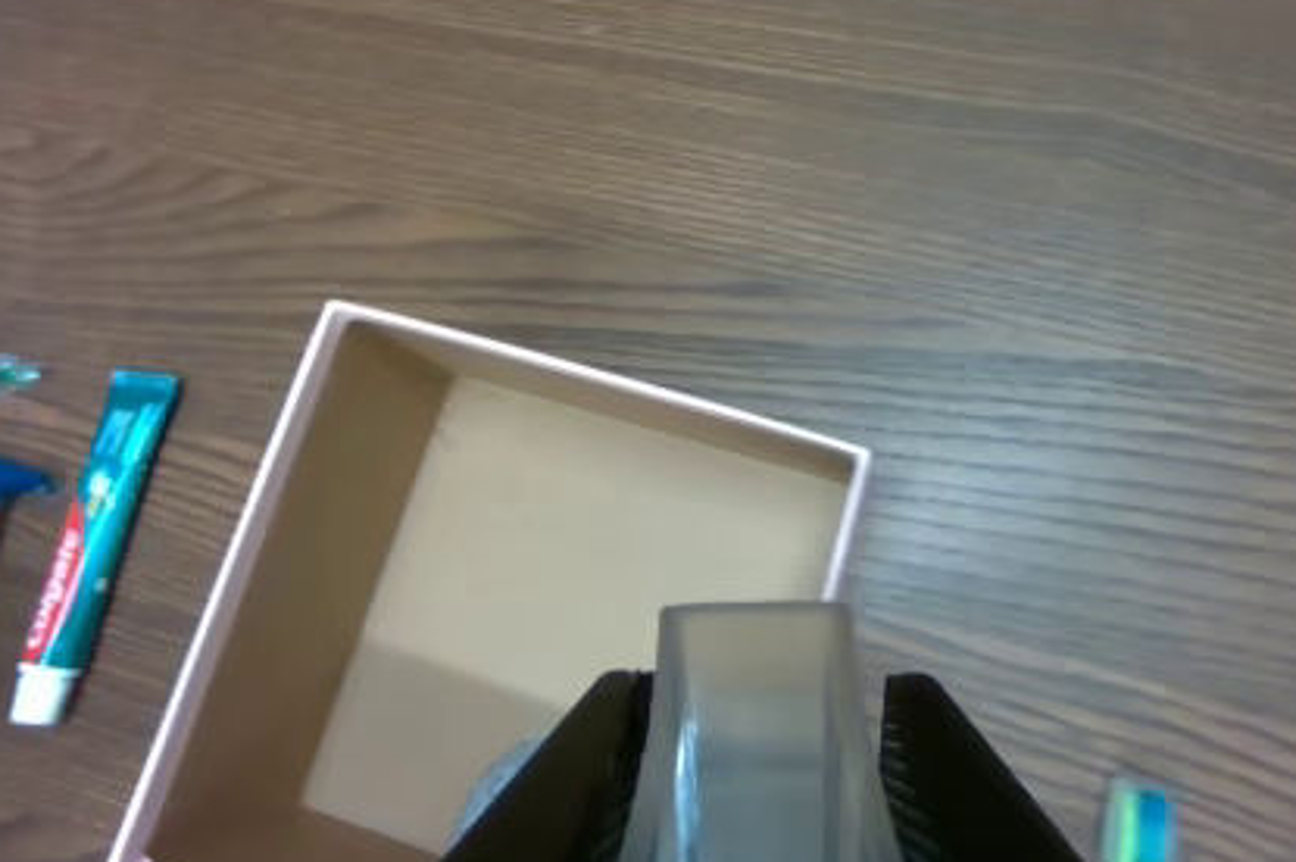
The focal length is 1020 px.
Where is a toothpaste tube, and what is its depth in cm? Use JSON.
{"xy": [145, 395], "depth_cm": 43.8}
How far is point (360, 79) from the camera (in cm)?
47.4
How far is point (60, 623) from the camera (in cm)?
40.5
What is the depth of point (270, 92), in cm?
47.8
